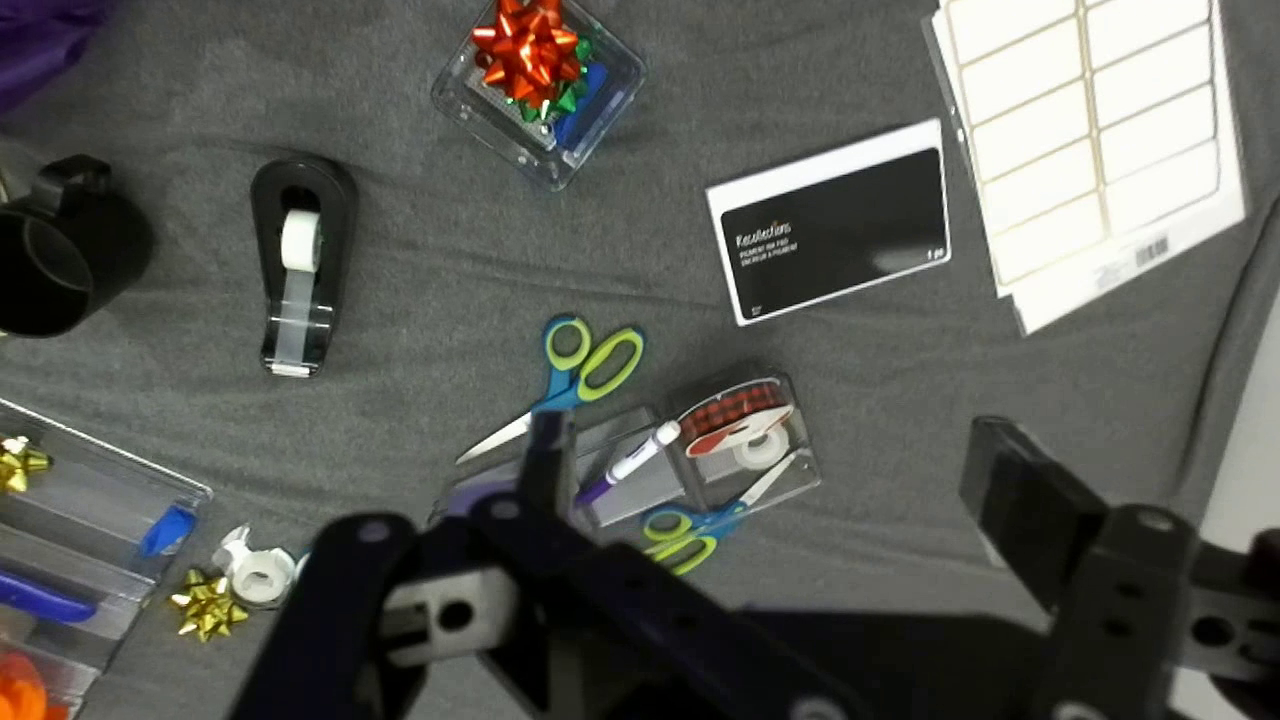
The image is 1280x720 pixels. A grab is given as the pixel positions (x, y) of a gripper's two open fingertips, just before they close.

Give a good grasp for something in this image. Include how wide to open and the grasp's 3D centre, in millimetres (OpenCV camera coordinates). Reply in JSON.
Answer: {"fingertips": [[254, 255], [368, 262]], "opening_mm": 79, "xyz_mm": [-245, -78, 549]}

